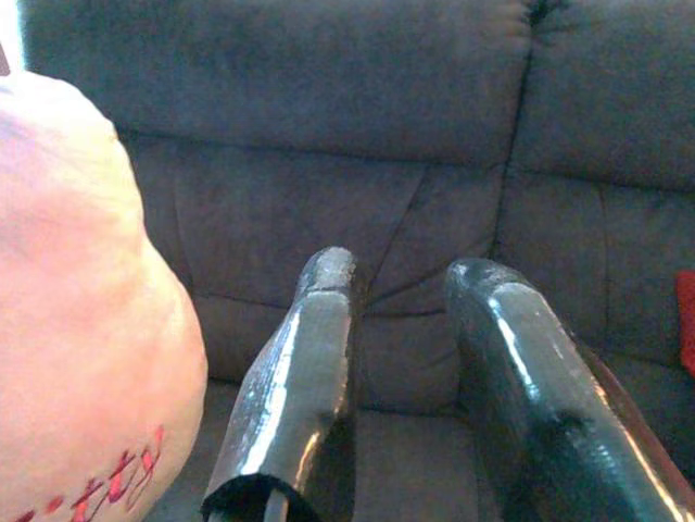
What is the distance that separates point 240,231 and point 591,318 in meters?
0.405

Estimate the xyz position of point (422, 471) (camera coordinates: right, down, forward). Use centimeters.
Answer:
(8.0, 23.6, 47.3)

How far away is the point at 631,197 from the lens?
461 millimetres

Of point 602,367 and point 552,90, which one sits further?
point 552,90

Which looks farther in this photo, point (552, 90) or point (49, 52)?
point (49, 52)

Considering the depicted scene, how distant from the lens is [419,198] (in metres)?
0.494

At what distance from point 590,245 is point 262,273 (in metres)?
0.366

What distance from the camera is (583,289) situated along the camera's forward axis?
0.470 metres

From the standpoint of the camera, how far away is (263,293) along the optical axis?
52.2 centimetres

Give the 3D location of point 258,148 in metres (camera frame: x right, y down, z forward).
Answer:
(-0.105, -0.123, 0.511)

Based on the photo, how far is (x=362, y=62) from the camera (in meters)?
0.446

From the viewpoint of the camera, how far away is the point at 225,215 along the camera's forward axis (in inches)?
20.42

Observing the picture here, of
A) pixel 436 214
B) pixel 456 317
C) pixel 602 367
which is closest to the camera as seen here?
pixel 602 367

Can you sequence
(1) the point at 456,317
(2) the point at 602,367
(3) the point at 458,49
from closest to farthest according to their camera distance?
(2) the point at 602,367 < (1) the point at 456,317 < (3) the point at 458,49

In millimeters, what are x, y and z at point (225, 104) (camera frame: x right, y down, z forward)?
(-138, -167, 488)

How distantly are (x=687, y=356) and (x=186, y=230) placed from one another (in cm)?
56.1

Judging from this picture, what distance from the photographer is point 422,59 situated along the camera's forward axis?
439mm

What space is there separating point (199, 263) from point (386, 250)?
22.7 centimetres

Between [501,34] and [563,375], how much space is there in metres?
0.465

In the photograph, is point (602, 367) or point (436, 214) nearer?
point (602, 367)

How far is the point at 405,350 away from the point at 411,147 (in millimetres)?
232

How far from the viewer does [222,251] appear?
1.718 feet

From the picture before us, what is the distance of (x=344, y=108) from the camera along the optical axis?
465 mm
